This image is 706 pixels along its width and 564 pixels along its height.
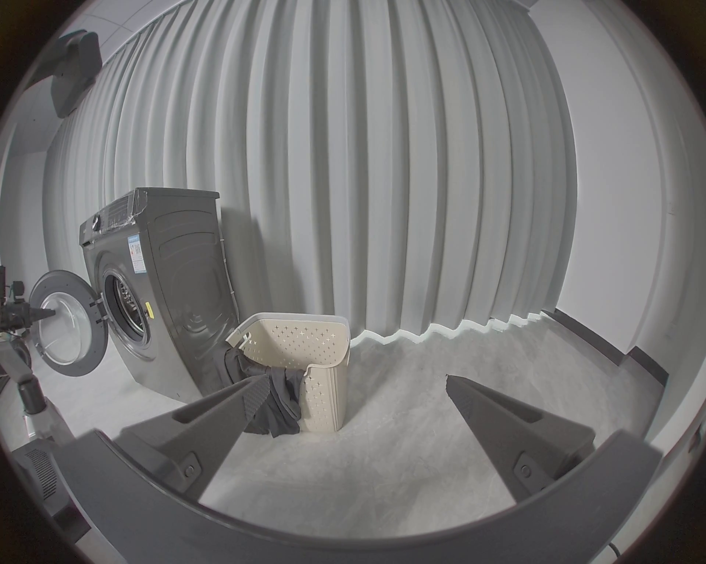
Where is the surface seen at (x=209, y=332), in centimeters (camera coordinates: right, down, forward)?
(-58.9, 21.0, 64.7)

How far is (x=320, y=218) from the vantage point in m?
0.890

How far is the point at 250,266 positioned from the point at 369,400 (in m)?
0.904

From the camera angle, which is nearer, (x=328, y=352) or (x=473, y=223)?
(x=328, y=352)

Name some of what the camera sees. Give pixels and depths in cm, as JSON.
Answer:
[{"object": "clothes", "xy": [276, 400], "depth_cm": 46.5}]

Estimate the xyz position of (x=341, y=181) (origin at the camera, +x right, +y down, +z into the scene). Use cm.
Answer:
(-5.5, -46.8, 82.6)

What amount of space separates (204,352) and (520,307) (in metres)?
1.863

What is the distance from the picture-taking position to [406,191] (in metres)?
0.867

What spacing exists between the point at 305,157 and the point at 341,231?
1.308 feet

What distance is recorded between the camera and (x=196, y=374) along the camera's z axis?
536mm

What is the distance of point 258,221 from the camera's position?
88.1 cm

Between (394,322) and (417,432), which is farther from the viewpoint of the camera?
(394,322)

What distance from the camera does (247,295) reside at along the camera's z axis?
39.27 inches

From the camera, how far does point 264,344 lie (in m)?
0.712

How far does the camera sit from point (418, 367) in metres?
0.880

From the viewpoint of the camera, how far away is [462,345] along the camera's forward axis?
1.010 meters

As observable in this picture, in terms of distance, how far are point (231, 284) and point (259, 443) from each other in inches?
30.39

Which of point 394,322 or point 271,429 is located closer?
point 271,429
